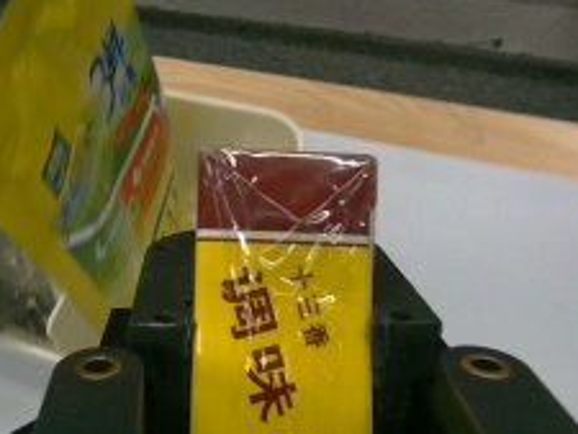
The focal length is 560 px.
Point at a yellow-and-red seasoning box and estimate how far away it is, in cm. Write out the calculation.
Location: (283, 217)
Opposite edges: (195, 349), (367, 351)
Span in pixels = sqrt((367 - 195)^2 + (351 - 349)^2) = 172 px
True span: about 2.3 cm
Distance = focal length * true span / span in pixels = 560 * 2.3 / 172 = 7.5 cm
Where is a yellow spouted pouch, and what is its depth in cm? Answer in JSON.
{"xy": [52, 152], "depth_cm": 16.8}
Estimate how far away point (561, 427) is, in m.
0.060
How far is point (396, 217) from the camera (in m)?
0.349
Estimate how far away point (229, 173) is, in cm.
7.9
